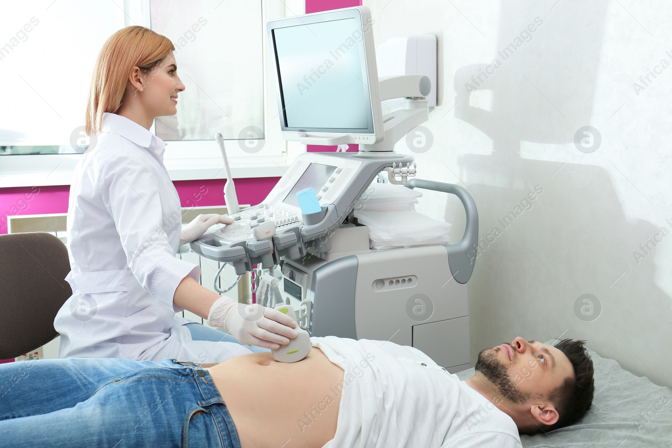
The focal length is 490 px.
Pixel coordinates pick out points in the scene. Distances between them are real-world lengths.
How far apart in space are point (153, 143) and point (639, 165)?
1.31 metres

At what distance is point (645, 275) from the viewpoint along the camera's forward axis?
1.32 meters

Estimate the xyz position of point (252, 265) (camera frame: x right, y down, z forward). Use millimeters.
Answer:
(-234, 115, 1376)

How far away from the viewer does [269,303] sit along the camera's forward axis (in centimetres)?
155

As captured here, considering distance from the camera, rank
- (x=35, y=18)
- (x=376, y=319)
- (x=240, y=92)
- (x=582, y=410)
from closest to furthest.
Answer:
1. (x=582, y=410)
2. (x=376, y=319)
3. (x=35, y=18)
4. (x=240, y=92)

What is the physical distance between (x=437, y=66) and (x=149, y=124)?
1.28 m

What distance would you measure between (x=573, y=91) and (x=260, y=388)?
125cm

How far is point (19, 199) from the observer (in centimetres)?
225

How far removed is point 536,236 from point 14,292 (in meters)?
1.66

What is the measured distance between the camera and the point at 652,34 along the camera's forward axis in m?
1.26

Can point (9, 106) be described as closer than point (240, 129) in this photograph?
Yes

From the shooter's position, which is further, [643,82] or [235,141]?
[235,141]

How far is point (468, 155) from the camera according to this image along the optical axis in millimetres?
2002

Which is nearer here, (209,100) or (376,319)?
(376,319)

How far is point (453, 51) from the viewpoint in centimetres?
202

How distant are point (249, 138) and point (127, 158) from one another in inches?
69.8

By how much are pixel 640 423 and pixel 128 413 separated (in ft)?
3.69

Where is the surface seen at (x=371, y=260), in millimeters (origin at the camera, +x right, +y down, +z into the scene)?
(109, 112, 1498)

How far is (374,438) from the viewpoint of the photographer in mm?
1037

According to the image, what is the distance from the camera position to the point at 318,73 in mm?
1635

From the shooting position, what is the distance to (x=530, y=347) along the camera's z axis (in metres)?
1.30

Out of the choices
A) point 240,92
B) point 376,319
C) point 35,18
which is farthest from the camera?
point 240,92

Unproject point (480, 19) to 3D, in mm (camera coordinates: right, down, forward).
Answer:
(545, -768, 1856)
